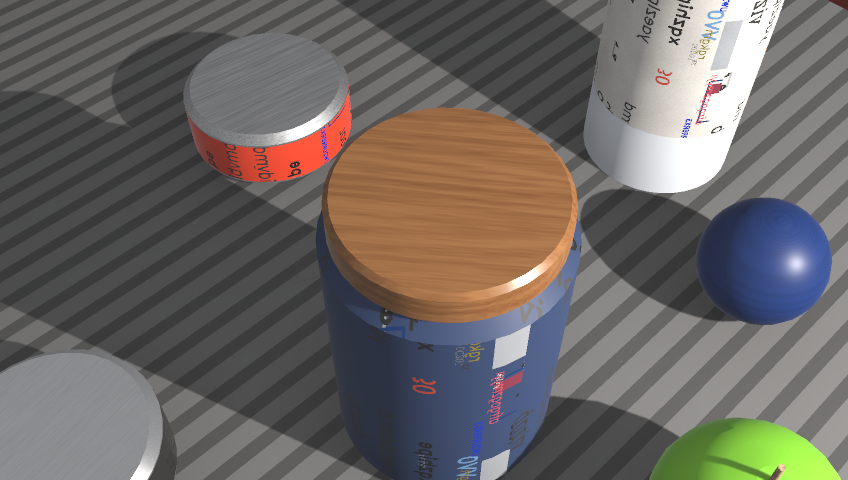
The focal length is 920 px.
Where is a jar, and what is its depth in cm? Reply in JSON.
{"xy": [447, 289], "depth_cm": 26.7}
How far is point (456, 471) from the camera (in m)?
0.351
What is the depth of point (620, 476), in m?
0.375
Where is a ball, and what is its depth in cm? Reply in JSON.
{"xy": [763, 261], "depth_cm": 38.1}
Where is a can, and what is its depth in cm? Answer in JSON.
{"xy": [268, 107], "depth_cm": 46.0}
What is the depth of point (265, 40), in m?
0.492
